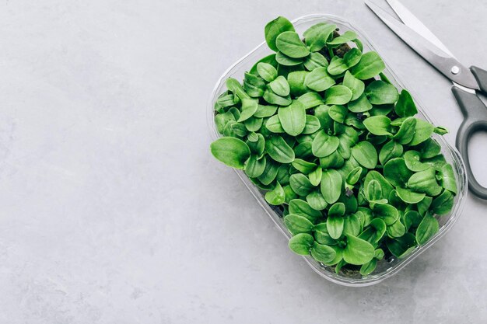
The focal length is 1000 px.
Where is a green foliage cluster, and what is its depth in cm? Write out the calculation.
Position in the image: (334, 148)
Endpoints: (262, 59), (416, 245)
Size in pixels = sqrt((416 - 262)^2 + (245 - 59)^2) = 241 px
Real size ≈ 16.5 cm
Depth = focal length * real size / size in pixels = 1000 * 16.5 / 241 = 68.5 cm
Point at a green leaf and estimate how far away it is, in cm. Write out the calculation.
Position in the image: (230, 151)
Endpoints: (210, 144), (248, 158)
Size in pixels = sqrt((248 - 210)^2 + (158 - 144)^2) = 40 px
Real size ≈ 2.8 cm
Depth = focal length * real size / size in pixels = 1000 * 2.8 / 40 = 70.0 cm
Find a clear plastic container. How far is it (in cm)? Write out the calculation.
Position in the image: (275, 212)
Endpoints: (259, 47), (413, 259)
Size in pixels = sqrt((413 - 259)^2 + (259 - 47)^2) = 262 px
Real size ≈ 19.1 cm
Depth = focal length * real size / size in pixels = 1000 * 19.1 / 262 = 72.9 cm
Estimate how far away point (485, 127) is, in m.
0.74
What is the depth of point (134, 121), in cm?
77.2
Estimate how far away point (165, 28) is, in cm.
77.8
